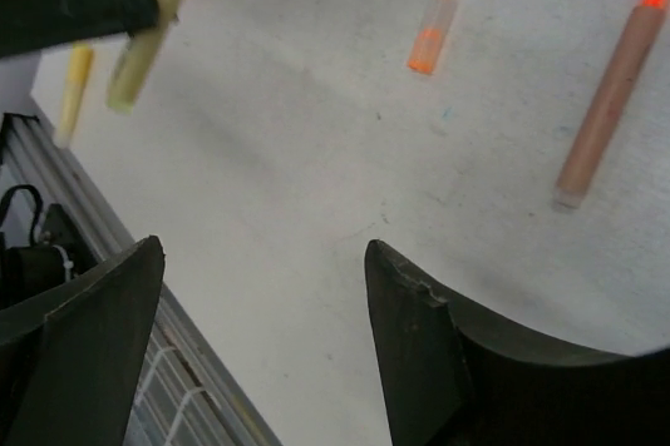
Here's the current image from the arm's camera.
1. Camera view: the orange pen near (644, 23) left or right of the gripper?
right
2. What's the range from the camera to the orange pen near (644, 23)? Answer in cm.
19
